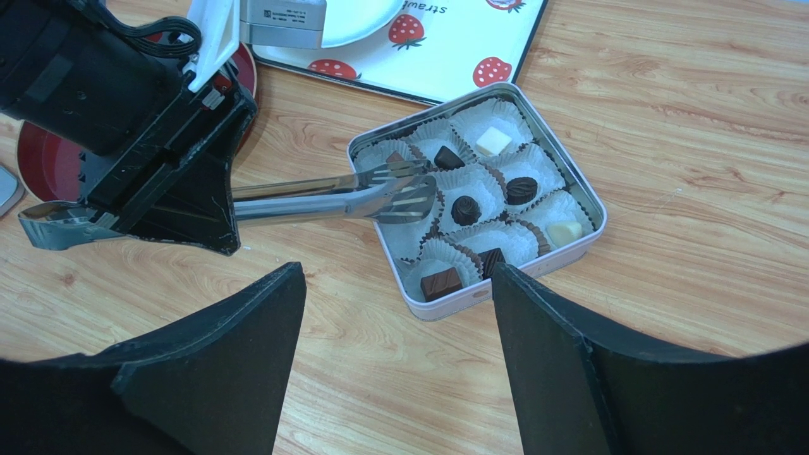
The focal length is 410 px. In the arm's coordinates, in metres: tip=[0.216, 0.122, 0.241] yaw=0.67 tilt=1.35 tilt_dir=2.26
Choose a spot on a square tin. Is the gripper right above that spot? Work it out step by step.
Square tin: at (560, 151)
Going straight down, the gripper lands at: (427, 363)
Error right in the picture ≈ 0.131 m
Error up in the picture ≈ 0.177 m
Picture right, in the arm's axes = (cos(yaw), sin(yaw)) = (cos(0.67), sin(0.67)) = (0.784, 0.621)
Picture up, in the arm's axes = (-sin(yaw), cos(yaw)) = (-0.621, 0.784)
Move = error right * picture right + error up * picture up = 0.131 * (0.784, 0.621) + 0.177 * (-0.621, 0.784) = (-0.007, 0.220) m
Goal = tip + move = (0.216, 0.122) + (-0.007, 0.220) = (0.209, 0.342) m
Distance to move = sqrt((-0.007)^2 + 0.220^2) = 0.220 m
Lined up (within 0.02 m)? 0.220 >= 0.02, so no
